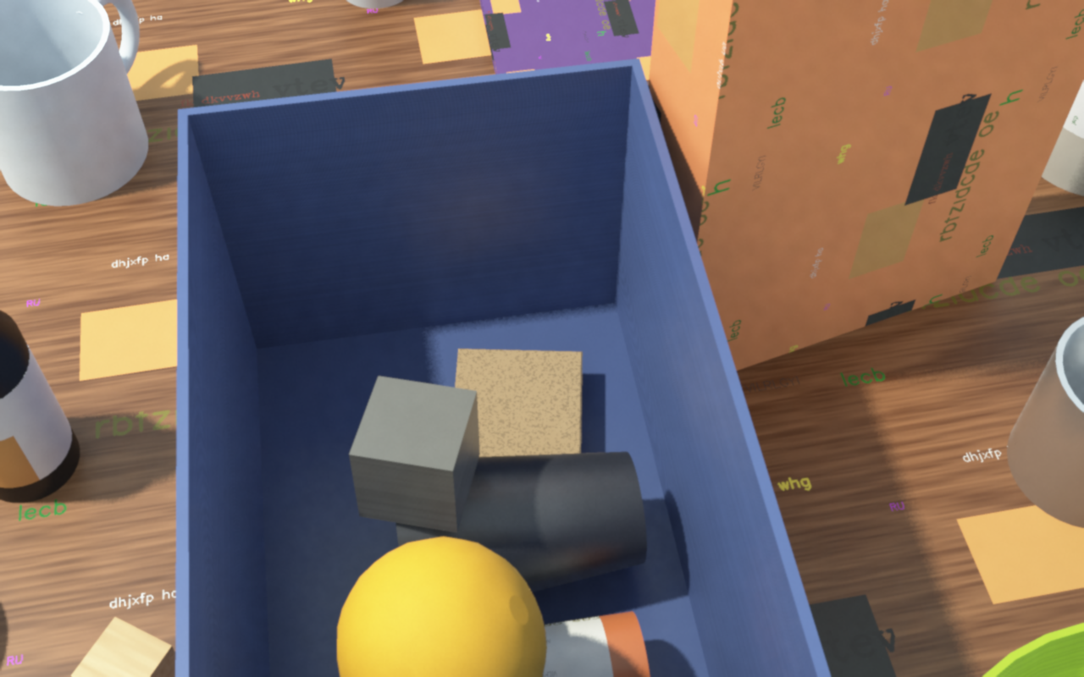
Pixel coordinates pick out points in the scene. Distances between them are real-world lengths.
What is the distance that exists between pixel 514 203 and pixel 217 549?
0.230 meters

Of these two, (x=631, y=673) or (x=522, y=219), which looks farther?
(x=522, y=219)

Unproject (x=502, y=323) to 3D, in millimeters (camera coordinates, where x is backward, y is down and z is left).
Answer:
(-697, -8, 21)

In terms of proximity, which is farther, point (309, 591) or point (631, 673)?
point (309, 591)

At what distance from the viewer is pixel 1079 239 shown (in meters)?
0.736

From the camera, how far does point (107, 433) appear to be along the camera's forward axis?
0.659 meters

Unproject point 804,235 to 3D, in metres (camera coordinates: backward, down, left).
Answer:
(-0.609, -0.048, -0.122)

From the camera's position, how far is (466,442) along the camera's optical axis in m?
0.528

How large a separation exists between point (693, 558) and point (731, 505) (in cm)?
9.5

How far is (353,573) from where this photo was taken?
0.609m

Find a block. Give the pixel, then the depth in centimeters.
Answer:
(416, 454), 51.4 centimeters

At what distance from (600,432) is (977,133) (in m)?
0.228

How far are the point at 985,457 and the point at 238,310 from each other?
37.5 centimetres

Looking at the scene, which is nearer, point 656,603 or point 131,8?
point 656,603

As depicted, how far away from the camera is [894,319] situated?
27.65 inches

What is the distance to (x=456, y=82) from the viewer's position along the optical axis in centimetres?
56.5

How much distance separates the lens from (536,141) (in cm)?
59.9

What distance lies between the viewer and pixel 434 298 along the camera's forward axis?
2.223 feet
